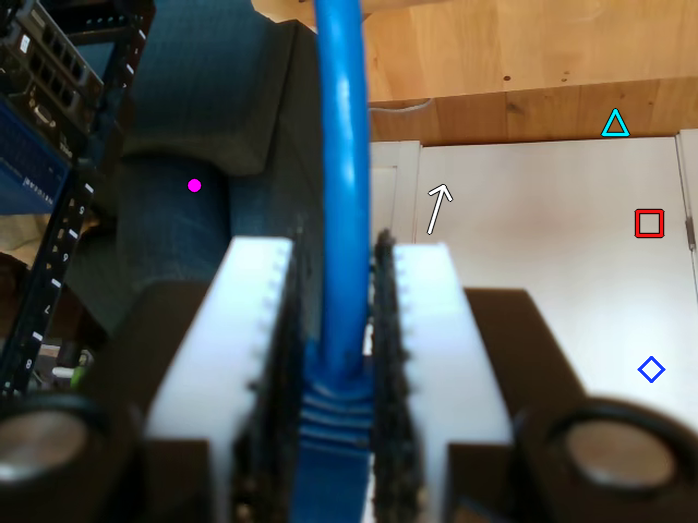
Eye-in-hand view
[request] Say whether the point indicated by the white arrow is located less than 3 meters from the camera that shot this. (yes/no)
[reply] yes
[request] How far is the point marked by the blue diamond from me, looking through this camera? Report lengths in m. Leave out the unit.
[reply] 1.69
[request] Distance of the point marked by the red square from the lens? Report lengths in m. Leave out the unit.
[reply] 1.88
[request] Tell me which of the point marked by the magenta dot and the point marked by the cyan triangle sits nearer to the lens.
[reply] point marked by the magenta dot
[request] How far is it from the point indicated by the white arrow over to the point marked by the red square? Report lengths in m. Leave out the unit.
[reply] 0.61
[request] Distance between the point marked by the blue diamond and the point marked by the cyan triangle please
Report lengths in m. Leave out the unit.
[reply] 0.77
